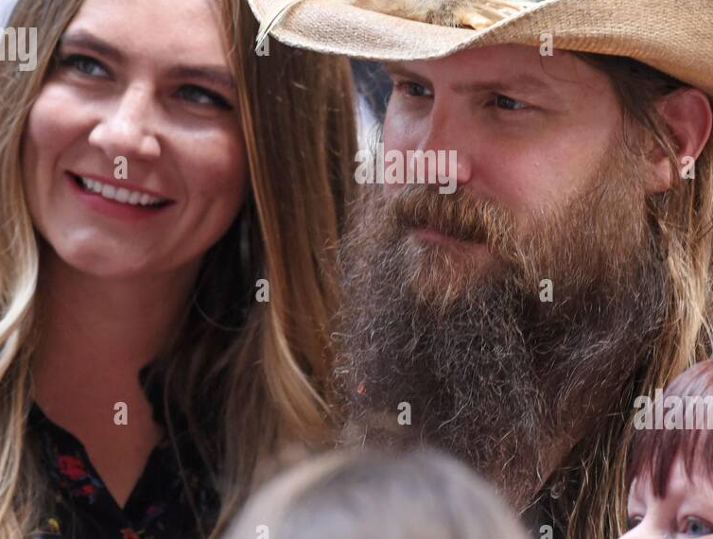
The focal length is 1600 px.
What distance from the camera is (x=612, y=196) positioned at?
9.09ft

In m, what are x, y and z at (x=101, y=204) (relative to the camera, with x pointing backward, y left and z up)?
(-3.02, 0.48, 0.12)

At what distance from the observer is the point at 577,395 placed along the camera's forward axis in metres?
2.78

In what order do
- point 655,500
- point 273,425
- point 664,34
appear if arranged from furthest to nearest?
point 273,425
point 664,34
point 655,500

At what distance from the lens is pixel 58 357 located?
3188 millimetres

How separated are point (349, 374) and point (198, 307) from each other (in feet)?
1.51

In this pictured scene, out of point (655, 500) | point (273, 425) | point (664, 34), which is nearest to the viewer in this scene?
point (655, 500)

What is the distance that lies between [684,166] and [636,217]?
0.13 metres

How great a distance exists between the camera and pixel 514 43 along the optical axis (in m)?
2.70

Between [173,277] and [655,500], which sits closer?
[655,500]

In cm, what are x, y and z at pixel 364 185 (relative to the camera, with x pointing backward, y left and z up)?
(-306, -2, 16)

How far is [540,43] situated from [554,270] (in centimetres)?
39

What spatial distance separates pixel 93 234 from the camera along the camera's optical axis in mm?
3028

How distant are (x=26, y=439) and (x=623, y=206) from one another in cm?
121

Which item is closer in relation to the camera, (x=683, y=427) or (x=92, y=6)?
(x=683, y=427)

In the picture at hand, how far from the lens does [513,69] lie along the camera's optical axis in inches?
107

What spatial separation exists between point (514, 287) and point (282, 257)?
60 centimetres

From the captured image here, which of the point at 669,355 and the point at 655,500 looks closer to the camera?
the point at 655,500

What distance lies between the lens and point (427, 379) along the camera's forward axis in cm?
282

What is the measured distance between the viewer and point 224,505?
3.11m

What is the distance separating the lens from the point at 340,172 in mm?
3257

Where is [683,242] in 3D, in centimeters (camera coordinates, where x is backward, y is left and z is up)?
(-283, -58, 5)

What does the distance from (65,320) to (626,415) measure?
1.14 m
